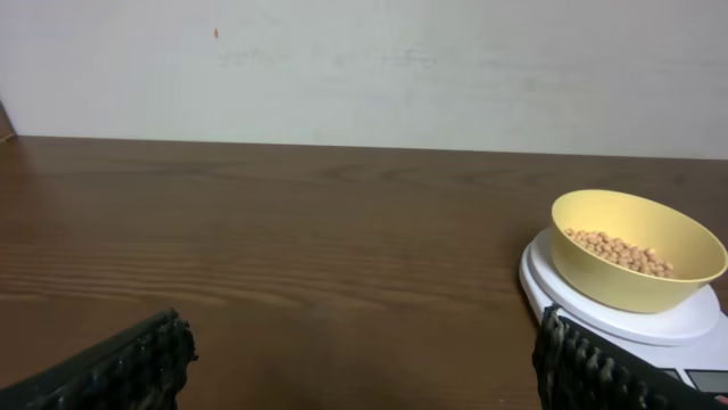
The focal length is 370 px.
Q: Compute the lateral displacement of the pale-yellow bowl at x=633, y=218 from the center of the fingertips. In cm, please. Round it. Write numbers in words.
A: Twenty-four centimetres to the right
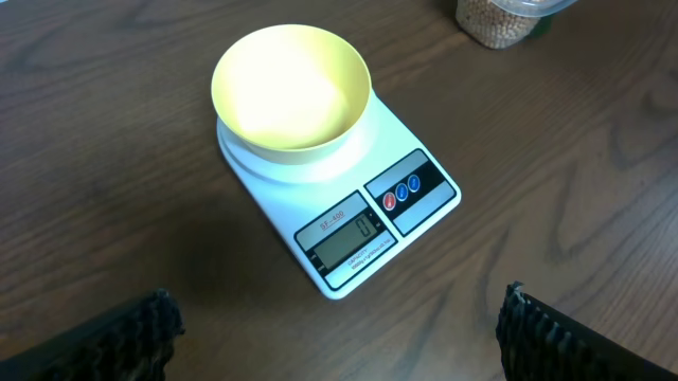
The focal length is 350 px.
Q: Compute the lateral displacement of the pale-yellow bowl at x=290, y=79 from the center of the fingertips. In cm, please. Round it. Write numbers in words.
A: Five centimetres to the left
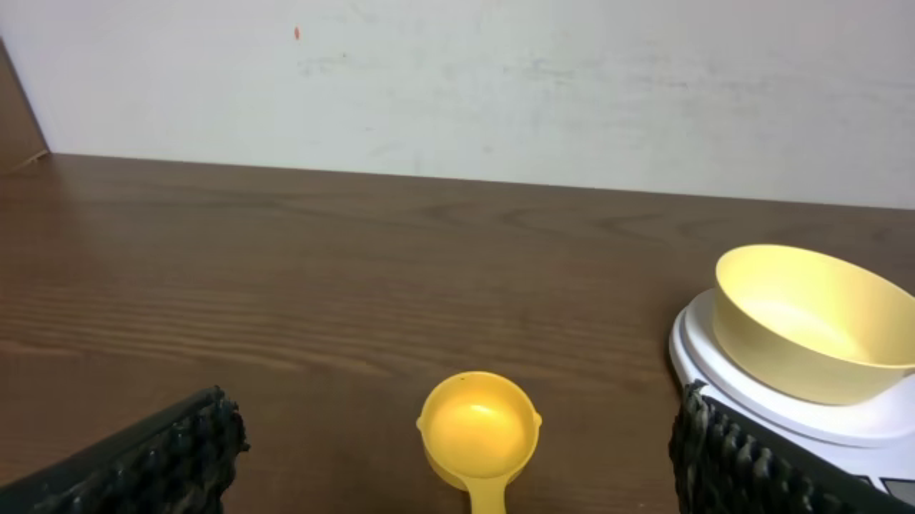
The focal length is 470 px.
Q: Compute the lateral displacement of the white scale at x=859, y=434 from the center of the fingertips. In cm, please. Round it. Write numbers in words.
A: Twenty-three centimetres to the right
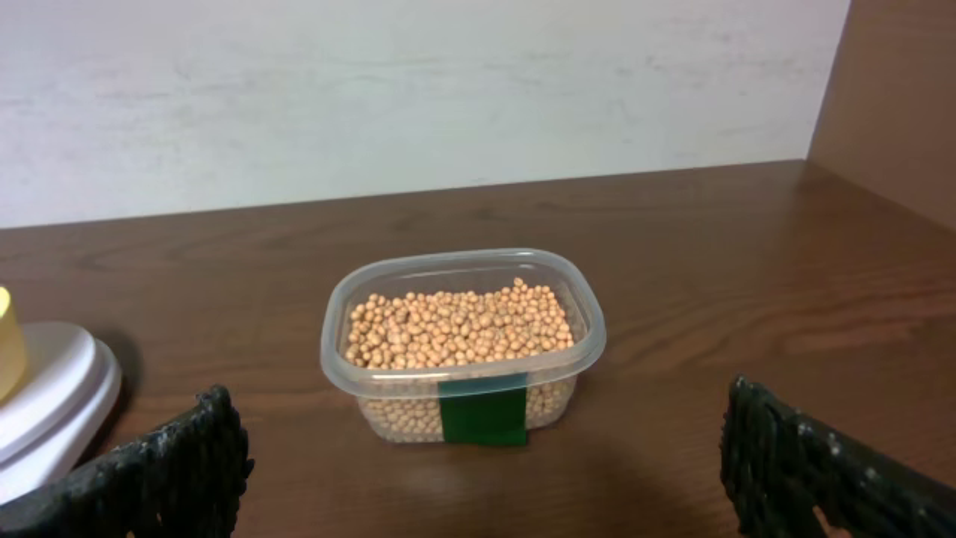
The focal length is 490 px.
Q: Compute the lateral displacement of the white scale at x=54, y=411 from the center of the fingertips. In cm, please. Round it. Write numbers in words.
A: Twenty-five centimetres to the left
